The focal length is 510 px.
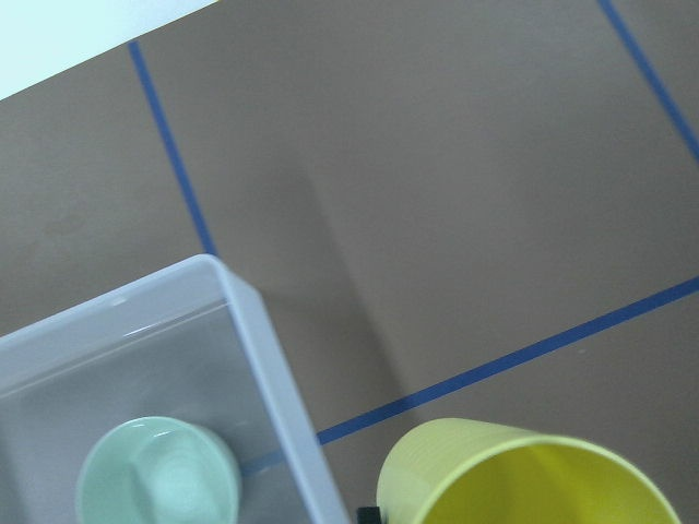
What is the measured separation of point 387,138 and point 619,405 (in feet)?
0.903

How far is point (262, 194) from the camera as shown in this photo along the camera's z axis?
434 millimetres

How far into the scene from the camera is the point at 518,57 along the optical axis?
0.426 meters

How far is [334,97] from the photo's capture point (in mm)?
440

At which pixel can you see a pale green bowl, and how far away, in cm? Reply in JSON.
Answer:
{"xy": [158, 480], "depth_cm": 40.6}

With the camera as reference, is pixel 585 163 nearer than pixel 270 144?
Yes

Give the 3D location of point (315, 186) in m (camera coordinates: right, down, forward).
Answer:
(-0.030, -0.067, 0.429)

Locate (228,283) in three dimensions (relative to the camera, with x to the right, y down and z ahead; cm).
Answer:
(-7.7, 1.2, 32.1)

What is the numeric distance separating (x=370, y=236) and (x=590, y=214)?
0.569 ft

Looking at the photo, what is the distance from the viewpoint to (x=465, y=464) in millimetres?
159

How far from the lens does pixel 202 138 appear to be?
44.9cm

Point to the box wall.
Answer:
[274,361]

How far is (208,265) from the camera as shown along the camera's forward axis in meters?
0.328

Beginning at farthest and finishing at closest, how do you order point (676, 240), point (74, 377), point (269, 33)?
point (269, 33) > point (74, 377) > point (676, 240)

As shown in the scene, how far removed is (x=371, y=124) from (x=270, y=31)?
13.1cm

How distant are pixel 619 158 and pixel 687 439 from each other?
0.216 metres

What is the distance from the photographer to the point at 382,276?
410 millimetres

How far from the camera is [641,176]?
15.72 inches

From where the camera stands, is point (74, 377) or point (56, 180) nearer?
point (74, 377)
